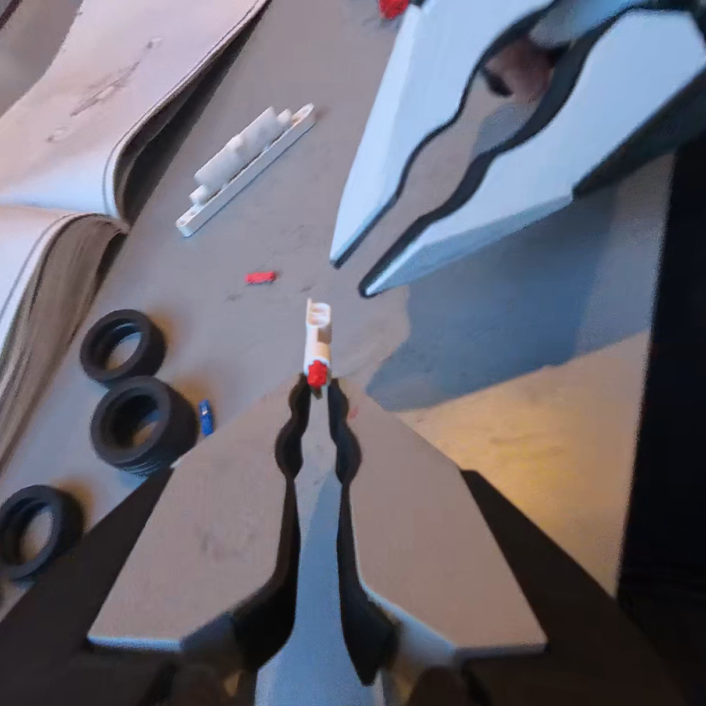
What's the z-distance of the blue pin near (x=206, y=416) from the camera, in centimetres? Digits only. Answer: 20.8
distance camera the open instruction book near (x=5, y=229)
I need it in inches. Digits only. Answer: 10.3
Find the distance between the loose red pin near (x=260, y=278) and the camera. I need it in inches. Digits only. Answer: 9.6
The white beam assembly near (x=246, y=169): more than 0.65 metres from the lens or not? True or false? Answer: False
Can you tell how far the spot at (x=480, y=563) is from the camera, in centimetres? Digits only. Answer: 7.2
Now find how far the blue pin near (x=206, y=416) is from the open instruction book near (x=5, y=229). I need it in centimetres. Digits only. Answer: 16.8
